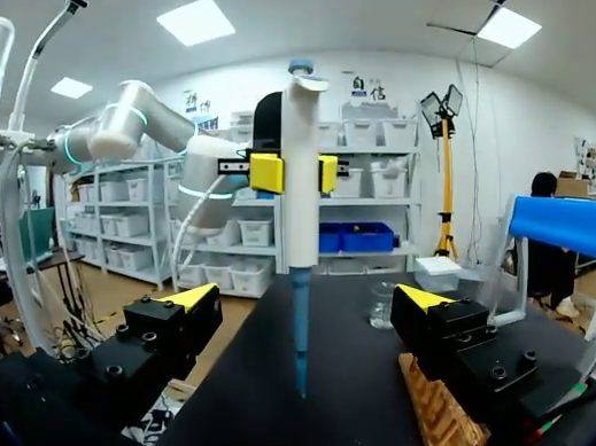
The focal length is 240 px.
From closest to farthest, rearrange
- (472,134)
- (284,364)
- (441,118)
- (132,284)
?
(284,364)
(441,118)
(472,134)
(132,284)

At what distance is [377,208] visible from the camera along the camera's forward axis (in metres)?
2.353

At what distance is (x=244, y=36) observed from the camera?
1.891m

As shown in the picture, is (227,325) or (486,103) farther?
(486,103)

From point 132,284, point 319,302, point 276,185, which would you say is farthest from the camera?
point 132,284

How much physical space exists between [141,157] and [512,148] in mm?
4287

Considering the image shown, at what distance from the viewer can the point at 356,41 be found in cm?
198.6

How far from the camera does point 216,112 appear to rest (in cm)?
248.8

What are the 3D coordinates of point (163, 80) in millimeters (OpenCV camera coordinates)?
(-1911, -1923, 2565)

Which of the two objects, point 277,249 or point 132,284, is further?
point 132,284

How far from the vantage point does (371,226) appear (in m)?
2.249

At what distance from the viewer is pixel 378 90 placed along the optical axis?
217.3cm

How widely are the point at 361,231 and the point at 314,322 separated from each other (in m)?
1.683

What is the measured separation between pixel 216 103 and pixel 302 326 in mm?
2893

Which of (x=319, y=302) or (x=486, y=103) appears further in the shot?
(x=486, y=103)

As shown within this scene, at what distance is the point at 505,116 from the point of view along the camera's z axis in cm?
191.3

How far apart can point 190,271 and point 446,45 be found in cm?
358.0

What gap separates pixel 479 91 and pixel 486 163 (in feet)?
2.960

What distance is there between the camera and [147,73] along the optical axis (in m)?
2.301

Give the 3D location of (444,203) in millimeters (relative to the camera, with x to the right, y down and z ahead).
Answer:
(1174, -136, 1683)

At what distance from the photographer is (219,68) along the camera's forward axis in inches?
95.20

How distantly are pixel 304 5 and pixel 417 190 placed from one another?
6.607ft

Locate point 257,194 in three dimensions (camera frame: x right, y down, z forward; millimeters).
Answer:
(-343, -242, 2039)
